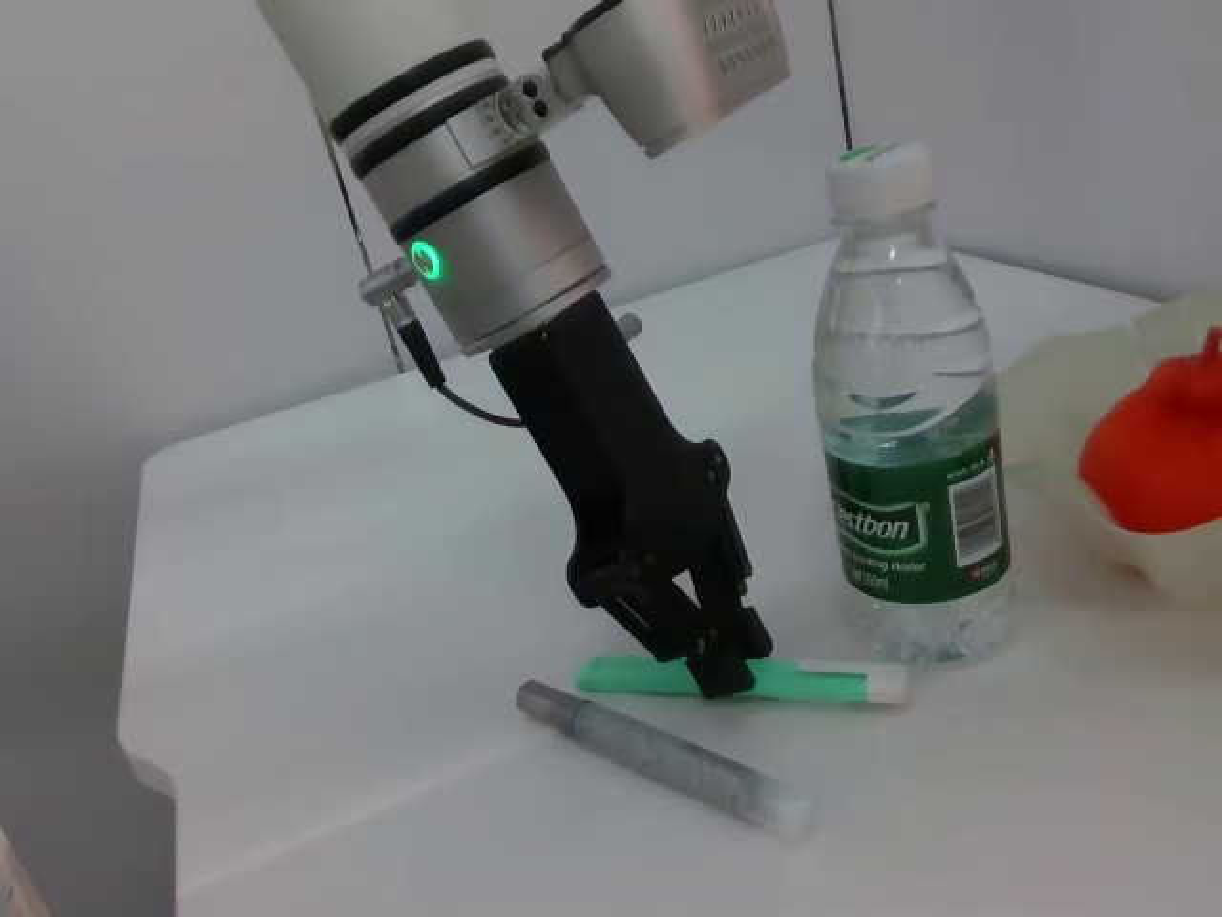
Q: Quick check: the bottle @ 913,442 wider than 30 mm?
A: yes
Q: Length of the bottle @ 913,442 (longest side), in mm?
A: 175 mm
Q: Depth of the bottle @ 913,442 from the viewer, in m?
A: 0.371 m
